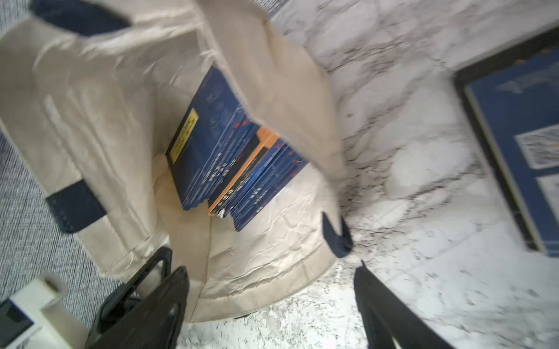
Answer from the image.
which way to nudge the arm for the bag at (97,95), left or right Left
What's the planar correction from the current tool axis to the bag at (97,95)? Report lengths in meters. Left: 0.175 m, up: 0.064 m
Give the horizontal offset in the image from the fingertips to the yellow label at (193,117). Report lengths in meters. Left: 0.133 m
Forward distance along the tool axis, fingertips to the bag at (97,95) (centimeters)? 14.0 cm
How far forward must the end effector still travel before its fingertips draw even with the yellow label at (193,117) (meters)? 0.257 m
